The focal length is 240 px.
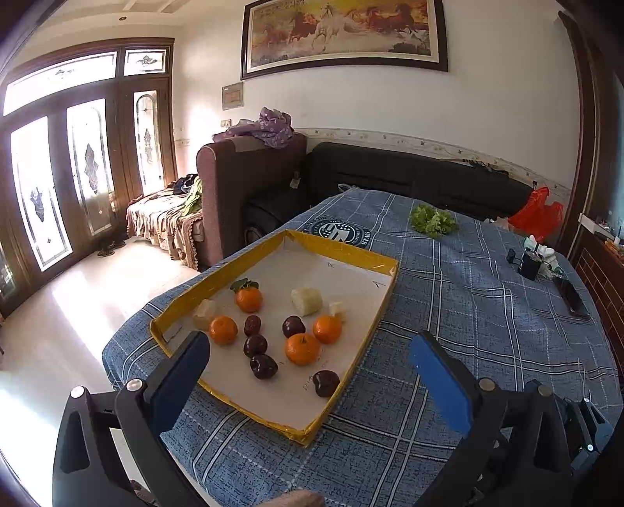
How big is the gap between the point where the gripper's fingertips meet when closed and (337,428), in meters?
0.139

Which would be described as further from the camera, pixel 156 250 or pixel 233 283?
pixel 156 250

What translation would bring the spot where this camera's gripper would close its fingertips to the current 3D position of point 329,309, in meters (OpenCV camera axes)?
(0.025, 0.026, 0.175)

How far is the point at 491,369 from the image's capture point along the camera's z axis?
227 millimetres

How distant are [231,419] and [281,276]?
0.247 meters

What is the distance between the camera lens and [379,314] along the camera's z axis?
0.275 metres

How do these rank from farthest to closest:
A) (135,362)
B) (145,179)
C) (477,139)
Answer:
(145,179), (477,139), (135,362)

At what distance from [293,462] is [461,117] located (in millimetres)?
1942

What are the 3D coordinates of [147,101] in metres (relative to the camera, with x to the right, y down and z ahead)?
(-2.047, -2.022, 1.960)

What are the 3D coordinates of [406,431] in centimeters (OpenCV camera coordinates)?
(9.4, 16.7, 18.1)

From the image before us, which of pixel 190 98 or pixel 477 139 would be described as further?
pixel 190 98

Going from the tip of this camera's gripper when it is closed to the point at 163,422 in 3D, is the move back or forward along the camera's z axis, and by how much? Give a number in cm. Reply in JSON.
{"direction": "back", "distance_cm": 7.4}

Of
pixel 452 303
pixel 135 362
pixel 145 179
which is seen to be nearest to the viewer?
pixel 135 362

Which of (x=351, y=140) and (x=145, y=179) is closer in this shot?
(x=351, y=140)

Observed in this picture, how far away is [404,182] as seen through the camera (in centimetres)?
145.9

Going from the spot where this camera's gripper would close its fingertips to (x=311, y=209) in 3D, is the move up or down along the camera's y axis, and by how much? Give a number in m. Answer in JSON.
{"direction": "up", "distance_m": 0.180}

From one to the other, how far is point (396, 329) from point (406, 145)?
167.7 centimetres

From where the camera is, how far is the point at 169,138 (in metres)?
2.487

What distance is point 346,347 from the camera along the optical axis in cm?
27.6

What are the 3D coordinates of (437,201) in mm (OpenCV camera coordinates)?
(825, -400, 1371)

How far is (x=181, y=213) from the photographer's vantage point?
5.360 ft

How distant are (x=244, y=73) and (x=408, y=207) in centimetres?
223.1

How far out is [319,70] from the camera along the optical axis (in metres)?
1.508

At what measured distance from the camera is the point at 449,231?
22.41 inches

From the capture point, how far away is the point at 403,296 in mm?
361

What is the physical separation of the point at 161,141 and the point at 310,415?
3.435m

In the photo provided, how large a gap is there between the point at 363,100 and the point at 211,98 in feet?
5.729
